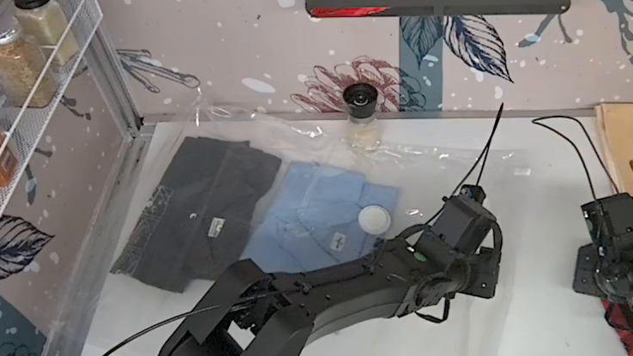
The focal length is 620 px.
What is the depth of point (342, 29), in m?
1.162
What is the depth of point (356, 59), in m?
1.212
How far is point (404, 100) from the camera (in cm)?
126.9
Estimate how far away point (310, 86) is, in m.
1.246
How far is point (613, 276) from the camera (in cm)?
72.8
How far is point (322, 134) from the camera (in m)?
1.160
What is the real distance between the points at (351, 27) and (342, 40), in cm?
2.9
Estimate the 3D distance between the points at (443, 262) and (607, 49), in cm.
67.5
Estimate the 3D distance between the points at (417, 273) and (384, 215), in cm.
37.5
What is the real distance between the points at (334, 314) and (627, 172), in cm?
75.4
